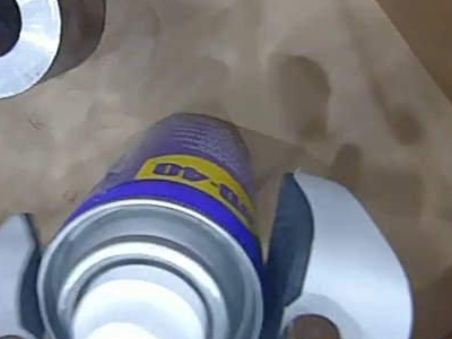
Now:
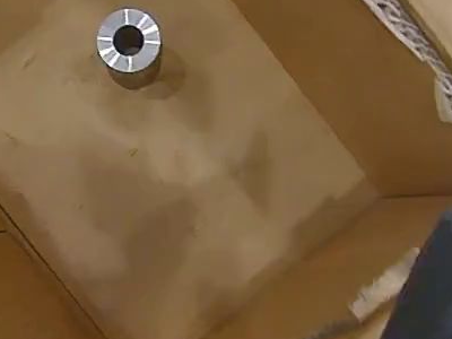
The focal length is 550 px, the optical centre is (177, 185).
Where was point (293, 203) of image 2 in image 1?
hidden
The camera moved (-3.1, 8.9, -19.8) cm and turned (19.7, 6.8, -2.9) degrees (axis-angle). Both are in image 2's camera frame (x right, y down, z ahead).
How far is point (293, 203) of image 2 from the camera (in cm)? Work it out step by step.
Match in image 1: hidden, so can't triangulate
Depth ≈ 37.8 cm
